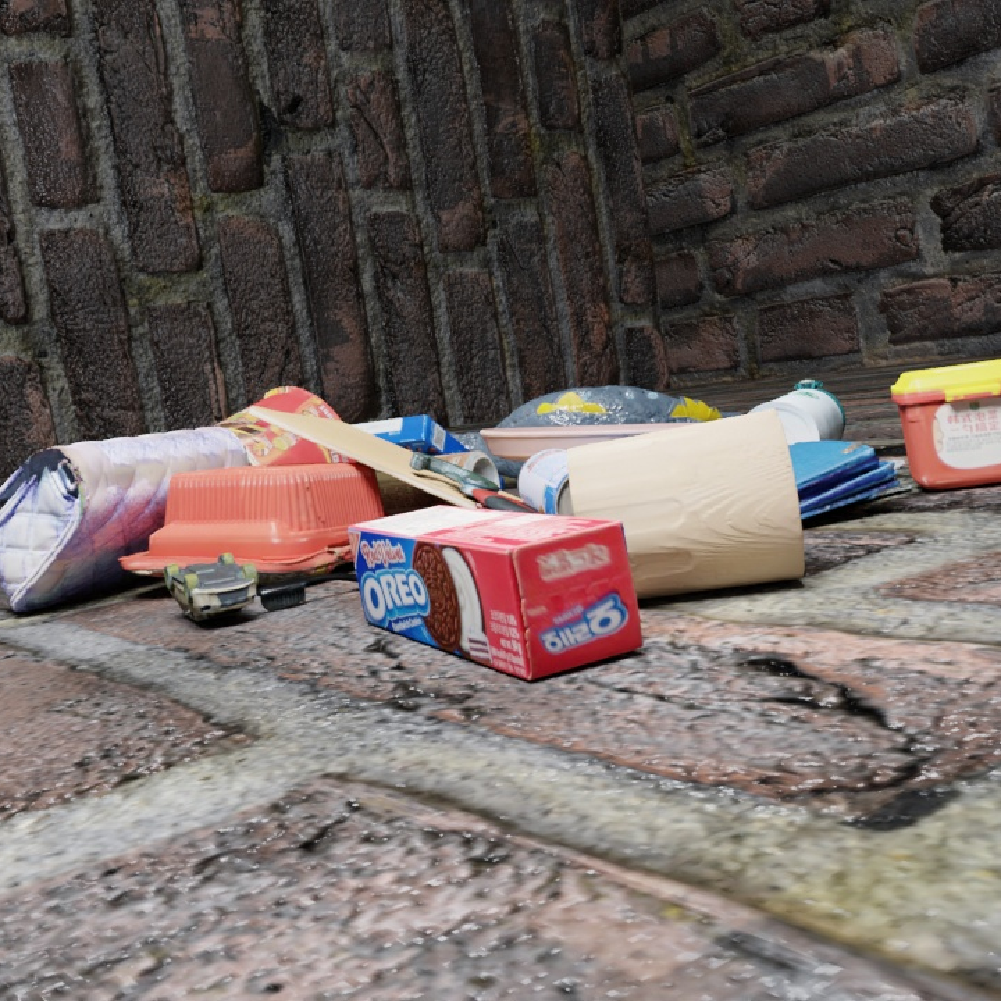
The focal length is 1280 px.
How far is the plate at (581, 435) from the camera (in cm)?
109.8
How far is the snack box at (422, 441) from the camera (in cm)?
116.3
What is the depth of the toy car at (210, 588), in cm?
76.0
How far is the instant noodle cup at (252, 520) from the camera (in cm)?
93.2
